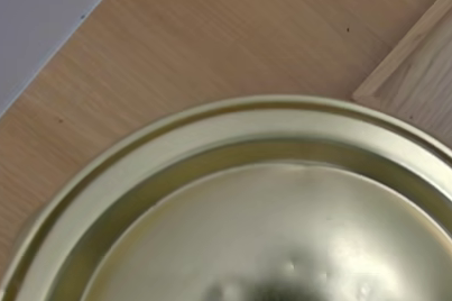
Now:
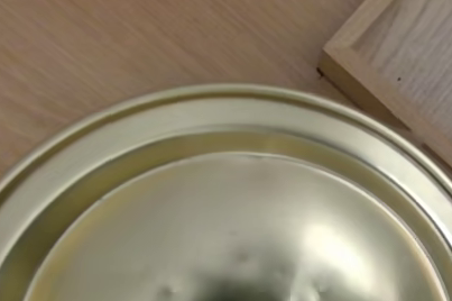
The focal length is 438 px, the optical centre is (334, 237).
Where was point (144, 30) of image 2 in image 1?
[218, 84]
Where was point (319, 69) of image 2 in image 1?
hidden
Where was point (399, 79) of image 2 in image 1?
[411, 117]
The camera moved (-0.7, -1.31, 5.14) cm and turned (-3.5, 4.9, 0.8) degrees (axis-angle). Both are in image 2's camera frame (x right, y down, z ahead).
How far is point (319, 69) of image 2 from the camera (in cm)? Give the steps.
Match in image 1: hidden, so can't triangulate
Estimated depth ≈ 18.9 cm
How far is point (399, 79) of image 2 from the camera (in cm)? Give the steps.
Match in image 1: (411, 117)
Lens distortion: small
With the camera's turn undone = (411, 117) rotated by (3.5, -4.9, -0.8) degrees = (372, 88)
Parallax in x = 372 - 399 = -27 px
Pixels from centre = 372 - 334 = 38 px
Depth = (focal length · move right - pixels from centre · move ahead) / parallax = (438 · (-0.7) - 38 · 5.14) / (-27) = (-306.6 - 195.32) / (-27) = -501.92 / (-27) = 18.6 cm
